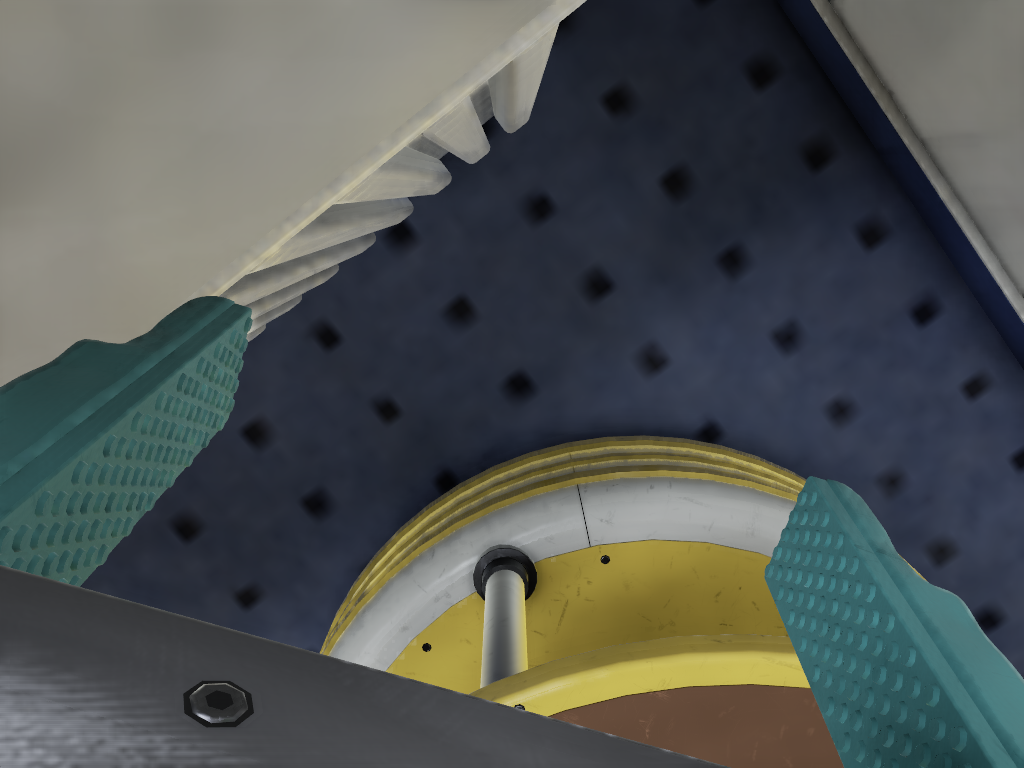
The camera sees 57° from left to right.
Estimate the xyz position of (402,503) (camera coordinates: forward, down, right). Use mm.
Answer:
(902, 114, -104)

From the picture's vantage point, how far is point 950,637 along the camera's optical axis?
13.4cm

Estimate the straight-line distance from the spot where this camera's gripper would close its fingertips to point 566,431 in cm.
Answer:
70.6

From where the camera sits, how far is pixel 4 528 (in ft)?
0.317

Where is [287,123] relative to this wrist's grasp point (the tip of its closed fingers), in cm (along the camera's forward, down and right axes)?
(5.2, -7.8, -5.7)

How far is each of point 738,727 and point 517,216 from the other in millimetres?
510

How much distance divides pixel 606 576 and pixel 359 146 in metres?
0.520

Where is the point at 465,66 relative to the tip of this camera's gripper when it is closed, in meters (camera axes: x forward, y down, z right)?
(0.049, -0.091, -0.013)

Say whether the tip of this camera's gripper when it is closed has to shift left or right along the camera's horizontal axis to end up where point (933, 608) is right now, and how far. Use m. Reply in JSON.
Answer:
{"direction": "right", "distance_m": 0.062}

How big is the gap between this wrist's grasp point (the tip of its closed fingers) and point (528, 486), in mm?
553

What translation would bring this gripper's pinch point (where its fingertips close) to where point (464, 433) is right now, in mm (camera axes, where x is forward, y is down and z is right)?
(703, 34, -46)

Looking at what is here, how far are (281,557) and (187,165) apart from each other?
0.723 meters

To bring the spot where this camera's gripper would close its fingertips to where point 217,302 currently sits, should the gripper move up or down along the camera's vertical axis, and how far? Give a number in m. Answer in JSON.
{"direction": "up", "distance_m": 0.027}

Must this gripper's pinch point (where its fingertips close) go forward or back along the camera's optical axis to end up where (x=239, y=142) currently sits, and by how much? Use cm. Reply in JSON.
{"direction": "forward", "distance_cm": 5.3}

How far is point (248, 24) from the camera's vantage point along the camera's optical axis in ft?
0.762

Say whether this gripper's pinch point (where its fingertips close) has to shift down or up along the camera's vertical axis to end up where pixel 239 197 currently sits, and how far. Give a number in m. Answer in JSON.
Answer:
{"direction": "up", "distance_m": 0.060}

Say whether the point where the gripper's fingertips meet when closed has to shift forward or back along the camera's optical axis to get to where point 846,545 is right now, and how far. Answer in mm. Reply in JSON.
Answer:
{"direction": "back", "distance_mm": 25}

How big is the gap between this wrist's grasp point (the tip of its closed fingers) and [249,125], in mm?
114

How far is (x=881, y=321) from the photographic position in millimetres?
869

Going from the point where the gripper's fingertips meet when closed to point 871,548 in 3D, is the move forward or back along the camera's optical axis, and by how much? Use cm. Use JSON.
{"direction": "back", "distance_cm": 2.7}
